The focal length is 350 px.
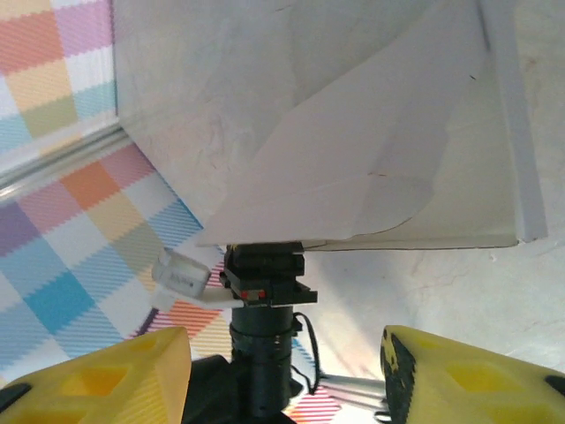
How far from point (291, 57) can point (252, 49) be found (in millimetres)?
53

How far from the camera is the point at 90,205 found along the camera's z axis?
2.396 ft

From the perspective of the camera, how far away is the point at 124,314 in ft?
2.26

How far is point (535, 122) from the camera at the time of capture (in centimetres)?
21.8

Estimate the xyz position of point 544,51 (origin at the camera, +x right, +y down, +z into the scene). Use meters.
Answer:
(0.152, -0.092, 0.196)

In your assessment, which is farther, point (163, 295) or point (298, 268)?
point (298, 268)

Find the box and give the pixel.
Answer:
(397, 150)

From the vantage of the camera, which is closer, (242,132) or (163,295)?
(163,295)

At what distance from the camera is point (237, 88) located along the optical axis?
0.41 metres

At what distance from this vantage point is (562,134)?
211 mm

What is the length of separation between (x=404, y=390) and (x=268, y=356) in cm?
24.0

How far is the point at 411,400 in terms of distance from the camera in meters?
0.07

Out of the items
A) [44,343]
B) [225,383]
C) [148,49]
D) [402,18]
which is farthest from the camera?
[44,343]

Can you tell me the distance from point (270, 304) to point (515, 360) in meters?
0.22

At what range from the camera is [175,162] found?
0.66 meters

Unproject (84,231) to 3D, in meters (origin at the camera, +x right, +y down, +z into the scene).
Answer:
(-0.399, 0.038, 0.709)

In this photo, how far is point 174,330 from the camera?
86mm

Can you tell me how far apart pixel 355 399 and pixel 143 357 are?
72.6 centimetres
